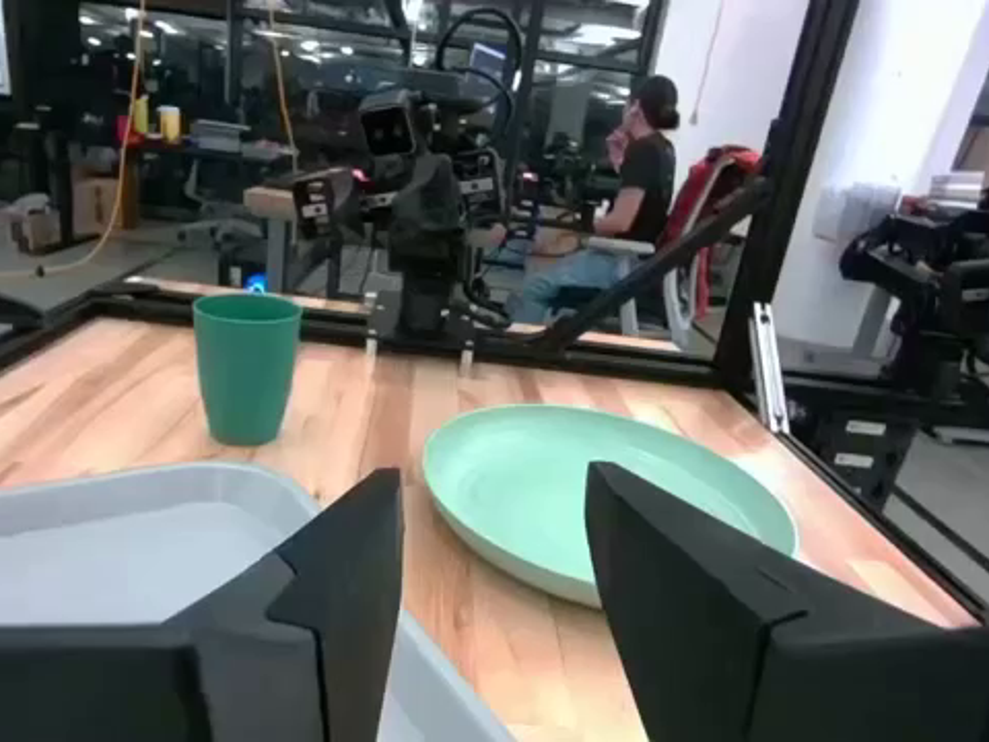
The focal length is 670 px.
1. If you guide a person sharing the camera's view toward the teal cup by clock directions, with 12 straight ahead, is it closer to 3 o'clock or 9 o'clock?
9 o'clock
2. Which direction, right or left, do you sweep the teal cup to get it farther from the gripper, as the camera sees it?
left
